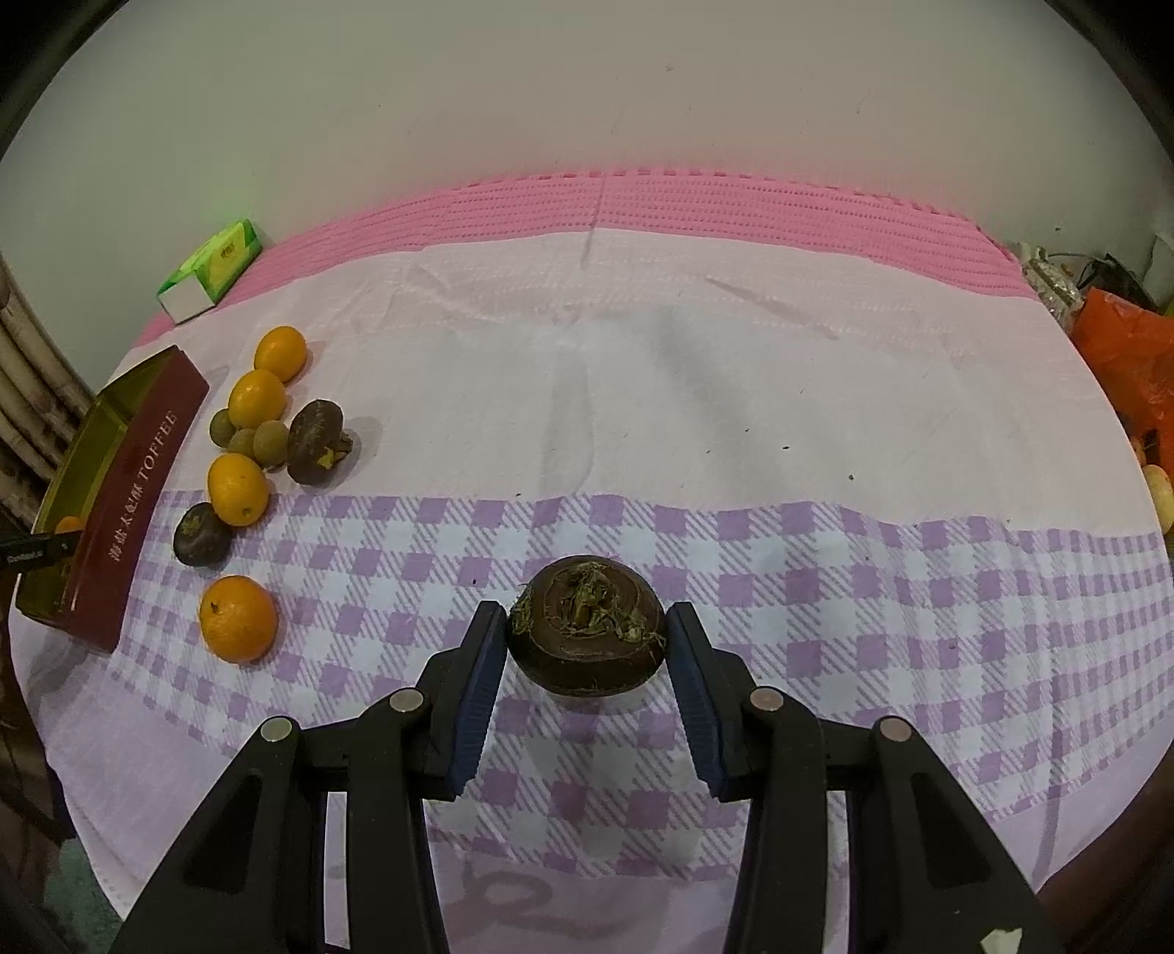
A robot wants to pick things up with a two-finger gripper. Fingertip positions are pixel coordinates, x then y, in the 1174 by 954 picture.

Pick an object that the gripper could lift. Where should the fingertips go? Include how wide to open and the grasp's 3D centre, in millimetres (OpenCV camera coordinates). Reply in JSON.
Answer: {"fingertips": [[282, 498], [369, 414]], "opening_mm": 63, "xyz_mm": [-130, -22, 200]}

